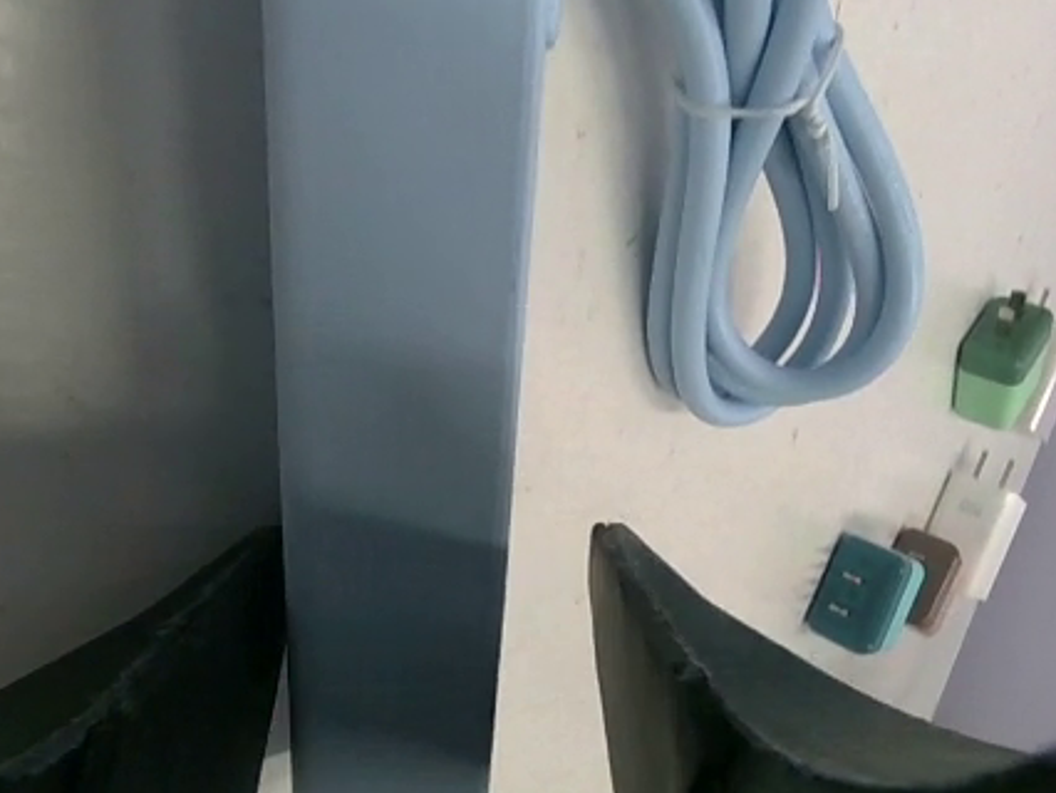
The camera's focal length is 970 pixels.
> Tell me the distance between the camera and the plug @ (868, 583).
Depth: 35.7 centimeters.
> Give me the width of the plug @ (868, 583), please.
It's about 3.3 centimeters across.
